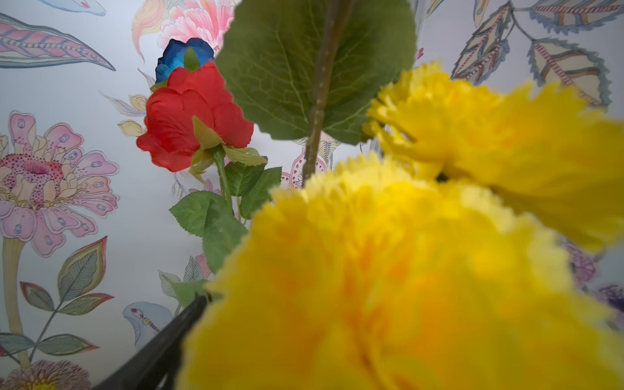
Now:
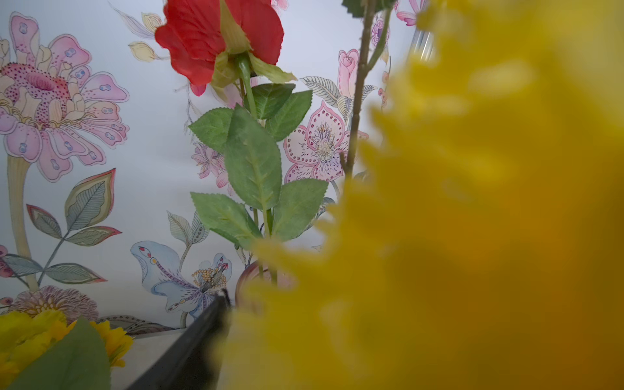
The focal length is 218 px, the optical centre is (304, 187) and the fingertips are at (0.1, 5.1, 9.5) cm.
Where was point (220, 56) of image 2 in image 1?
[195, 152]
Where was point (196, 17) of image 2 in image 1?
[173, 123]
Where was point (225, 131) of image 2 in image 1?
[203, 215]
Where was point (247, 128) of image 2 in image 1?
[221, 218]
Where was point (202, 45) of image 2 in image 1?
[180, 141]
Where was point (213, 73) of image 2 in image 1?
[190, 162]
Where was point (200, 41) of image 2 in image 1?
[178, 138]
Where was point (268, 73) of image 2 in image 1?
[240, 158]
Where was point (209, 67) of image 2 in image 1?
[187, 156]
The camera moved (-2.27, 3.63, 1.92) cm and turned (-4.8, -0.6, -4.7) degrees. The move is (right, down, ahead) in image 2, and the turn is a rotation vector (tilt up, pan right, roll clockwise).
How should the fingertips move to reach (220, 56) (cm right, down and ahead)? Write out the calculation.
Same point in image 1: (195, 152)
Lens distortion: small, but non-square pixels can throw off triangulation
Depth ≈ 14.7 cm
Right of the camera ≈ -5.7 cm
Down from the camera ≈ -8.2 cm
Offset = (right, down, depth) − fingertips = (-5.7, -8.2, 14.7) − (0.1, 5.1, 9.5) = (-5.8, -13.3, 5.2) cm
Is that point where the fingertips would close? no
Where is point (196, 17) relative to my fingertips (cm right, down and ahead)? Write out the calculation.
Same point in image 1: (173, 123)
Lens distortion: small
With the camera's turn undone = (173, 123) rotated by (4.8, 0.6, 4.7) degrees = (179, 92)
Disparity in y = 92 − 17 = 75 px
Pixels from centre = 92 − 187 = -95 px
Depth = (focal length × move down − pixels from centre × move ahead) / disparity = (218 × 3.63 − (-95) × 1.92) / 75 = (791.34 − (-182.4)) / 75 = 973.74 / 75 = 13.0 cm
Right of the camera ≈ -6.5 cm
Down from the camera ≈ -9.5 cm
Offset = (right, down, depth) − fingertips = (-6.5, -9.5, 13.0) − (0.1, 5.1, 9.5) = (-6.6, -14.6, 3.5) cm
Is that point where the fingertips would close? no
